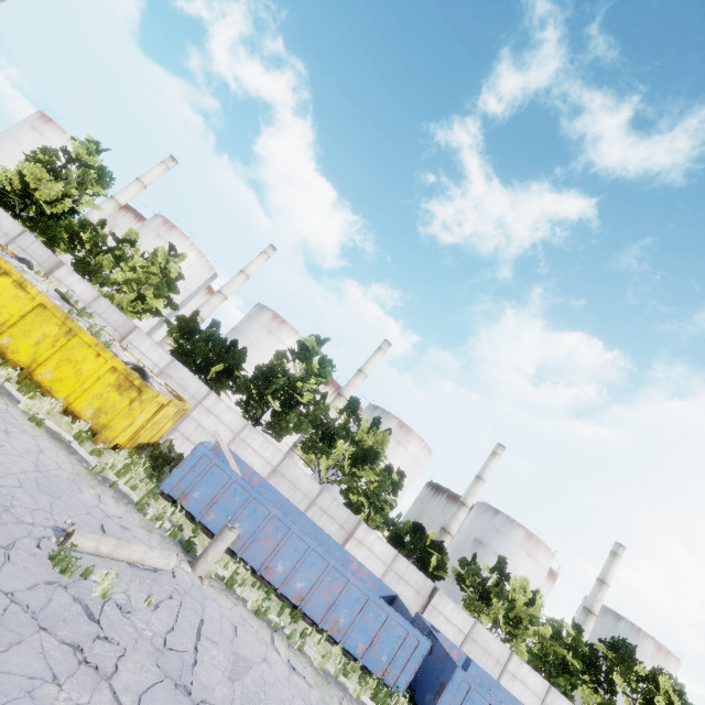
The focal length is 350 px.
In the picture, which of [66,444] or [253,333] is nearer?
[66,444]

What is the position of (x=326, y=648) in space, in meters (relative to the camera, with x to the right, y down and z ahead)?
(-0.92, 10.47, 12.48)

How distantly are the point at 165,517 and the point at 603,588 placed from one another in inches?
2657

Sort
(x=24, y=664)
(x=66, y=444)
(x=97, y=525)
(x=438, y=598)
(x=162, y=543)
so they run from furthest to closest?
(x=438, y=598) > (x=66, y=444) > (x=162, y=543) > (x=97, y=525) > (x=24, y=664)

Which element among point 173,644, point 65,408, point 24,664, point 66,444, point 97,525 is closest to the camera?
point 24,664

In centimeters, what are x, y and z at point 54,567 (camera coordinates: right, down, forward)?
(-559, 404, 662)

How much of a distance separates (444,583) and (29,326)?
2332 inches

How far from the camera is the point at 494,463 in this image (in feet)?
183

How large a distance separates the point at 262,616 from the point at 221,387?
608 inches

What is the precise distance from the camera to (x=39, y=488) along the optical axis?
8.27 meters

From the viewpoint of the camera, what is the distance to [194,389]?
2062 cm

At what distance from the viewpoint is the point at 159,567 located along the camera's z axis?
8852 mm

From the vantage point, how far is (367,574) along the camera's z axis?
17.5m

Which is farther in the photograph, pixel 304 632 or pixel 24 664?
pixel 304 632

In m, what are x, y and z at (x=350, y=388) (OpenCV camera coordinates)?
(-0.24, 5.30, 52.16)

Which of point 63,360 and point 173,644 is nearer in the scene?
point 173,644

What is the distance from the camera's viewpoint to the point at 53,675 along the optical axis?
4977 millimetres

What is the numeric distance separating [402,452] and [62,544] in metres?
47.8

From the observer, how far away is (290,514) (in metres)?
17.5

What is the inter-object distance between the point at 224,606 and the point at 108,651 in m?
4.49

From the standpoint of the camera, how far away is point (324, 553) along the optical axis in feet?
44.2

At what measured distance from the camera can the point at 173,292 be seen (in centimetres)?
2428

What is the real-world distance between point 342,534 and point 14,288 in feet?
62.4
